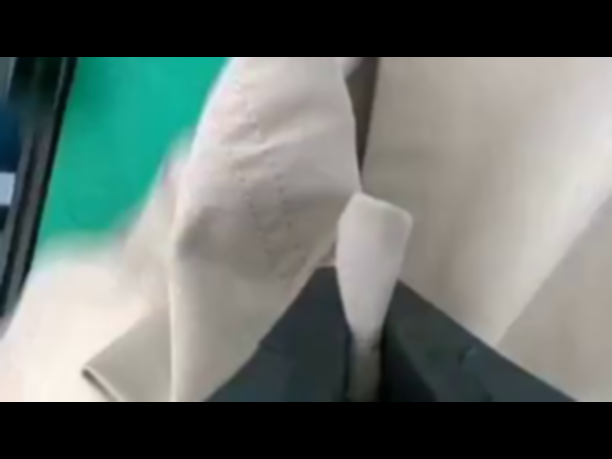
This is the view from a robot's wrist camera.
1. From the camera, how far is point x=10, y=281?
Somewhere near 37.9 cm.
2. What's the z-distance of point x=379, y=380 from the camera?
About 8.7 cm.
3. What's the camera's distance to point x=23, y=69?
Estimated at 34.3 cm.
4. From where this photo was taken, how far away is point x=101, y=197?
Roughly 36.5 cm from the viewpoint.
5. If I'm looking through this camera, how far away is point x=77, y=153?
Depth: 37.0 cm.
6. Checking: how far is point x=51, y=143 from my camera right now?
Point x=51, y=143 sits about 37.7 cm away.
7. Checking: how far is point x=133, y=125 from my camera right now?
36.4 cm, roughly.
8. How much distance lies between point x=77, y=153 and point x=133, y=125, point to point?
Straight line: 4.1 cm.
